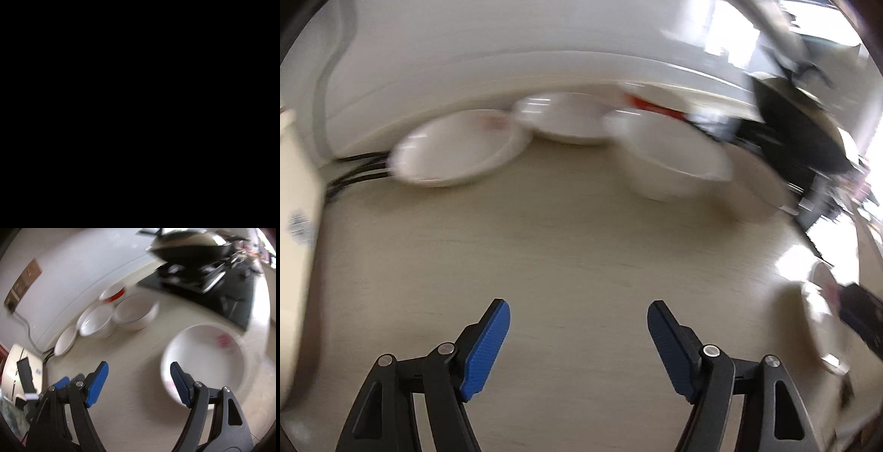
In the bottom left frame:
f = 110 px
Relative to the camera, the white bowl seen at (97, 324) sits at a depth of 322 millimeters.
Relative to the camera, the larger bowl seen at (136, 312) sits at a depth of 294 millimeters.
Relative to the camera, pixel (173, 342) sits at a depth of 180 millimeters.
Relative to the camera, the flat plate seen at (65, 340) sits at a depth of 398 millimeters.
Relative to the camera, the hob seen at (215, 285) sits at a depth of 249 millimeters.
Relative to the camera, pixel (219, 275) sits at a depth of 255 millimeters.
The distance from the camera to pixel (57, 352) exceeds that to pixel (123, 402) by 182 millimeters.
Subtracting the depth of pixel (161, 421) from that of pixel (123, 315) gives 143 millimeters.
